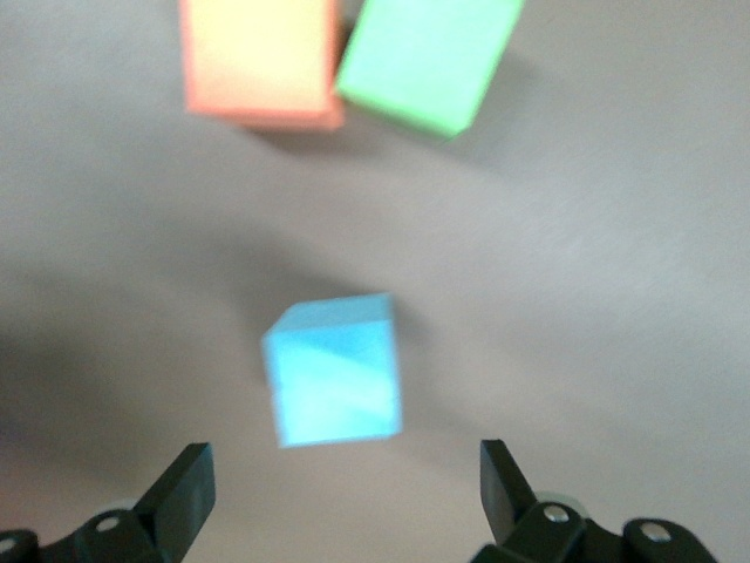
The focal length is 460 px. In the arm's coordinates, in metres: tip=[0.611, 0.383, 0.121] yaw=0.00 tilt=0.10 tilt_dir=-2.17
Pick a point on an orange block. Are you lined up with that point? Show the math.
Orange block: at (259, 58)
Where the gripper would land: (358, 396)
Gap right in the picture ~ -0.042 m
Gap up in the picture ~ 0.148 m
Picture right, in the arm's axes = (cos(yaw), sin(yaw)) = (cos(0.00), sin(0.00)) = (1.000, 0.000)
Picture up, in the arm's axes = (-sin(yaw), cos(yaw)) = (0.000, 1.000)
Move = gap right * picture right + gap up * picture up = -0.042 * (1.000, 0.000) + 0.148 * (0.000, 1.000) = (-0.042, 0.148) m
Goal = tip + move = (0.611, 0.383) + (-0.042, 0.148) = (0.569, 0.531) m
Length of the move = sqrt((-0.042)**2 + 0.148**2) = 0.154 m
Lined up (within 0.02 m)? 0.154 >= 0.02, so no
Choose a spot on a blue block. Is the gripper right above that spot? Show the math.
Blue block: at (329, 351)
Where the gripper would land: (358, 396)
Gap right in the picture ~ -0.013 m
Gap up in the picture ~ 0.022 m
Picture right, in the arm's axes = (cos(yaw), sin(yaw)) = (cos(0.00), sin(0.00)) = (1.000, 0.000)
Picture up, in the arm's axes = (-sin(yaw), cos(yaw)) = (0.000, 1.000)
Move = gap right * picture right + gap up * picture up = -0.013 * (1.000, 0.000) + 0.022 * (0.000, 1.000) = (-0.013, 0.022) m
Goal = tip + move = (0.611, 0.383) + (-0.013, 0.022) = (0.598, 0.405) m
Length of the move = sqrt((-0.013)**2 + 0.022**2) = 0.026 m
Lined up (within 0.02 m)? 0.026 >= 0.02, so no
